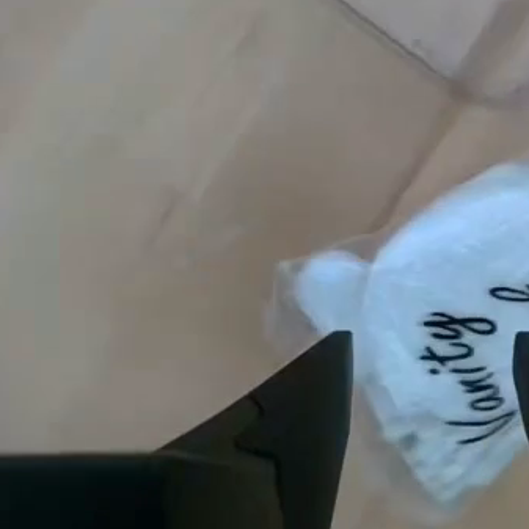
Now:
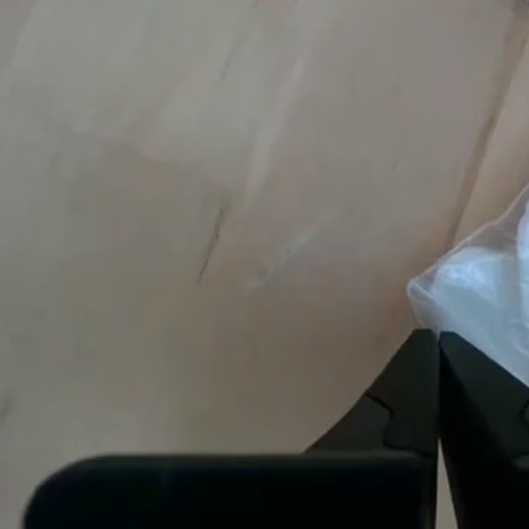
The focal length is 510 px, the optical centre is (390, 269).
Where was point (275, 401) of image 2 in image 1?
[181, 353]
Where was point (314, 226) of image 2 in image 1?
[239, 231]
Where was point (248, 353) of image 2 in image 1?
[168, 312]
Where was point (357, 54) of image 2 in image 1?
[301, 108]
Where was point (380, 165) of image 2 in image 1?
[303, 195]
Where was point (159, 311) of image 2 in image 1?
[109, 266]
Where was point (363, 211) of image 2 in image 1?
[281, 227]
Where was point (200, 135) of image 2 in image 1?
[166, 147]
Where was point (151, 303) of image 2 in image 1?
[105, 259]
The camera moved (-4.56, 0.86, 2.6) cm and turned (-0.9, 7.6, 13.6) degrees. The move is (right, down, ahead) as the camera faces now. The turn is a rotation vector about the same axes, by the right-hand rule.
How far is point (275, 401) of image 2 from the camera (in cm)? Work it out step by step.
Same point in image 1: (181, 353)
Lens distortion: small
With the camera's turn undone = (181, 353) rotated by (0.9, -7.6, -13.6) degrees = (126, 408)
Shift in x = 126 - 275 = -149 px
Pixels from centre = 126 - 390 = -264 px
Depth = (focal length * move right - pixels from centre * move ahead) / shift = (510 * (-4.56) - (-264) * 2.6) / (-149) = (-2325.6 - (-686.4)) / (-149) = -1639.2 / (-149) = 11.0 cm
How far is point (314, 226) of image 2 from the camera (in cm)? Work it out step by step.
Same point in image 1: (239, 231)
Lens distortion: small
With the camera's turn undone = (239, 231) rotated by (0.9, -7.6, -13.6) degrees = (156, 268)
Shift in x = 156 - 314 = -158 px
Pixels from centre = 156 - 390 = -234 px
Depth = (focal length * move right - pixels from centre * move ahead) / shift = (510 * (-4.56) - (-234) * 2.6) / (-158) = (-2325.6 - (-608.4)) / (-158) = -1717.2 / (-158) = 10.9 cm
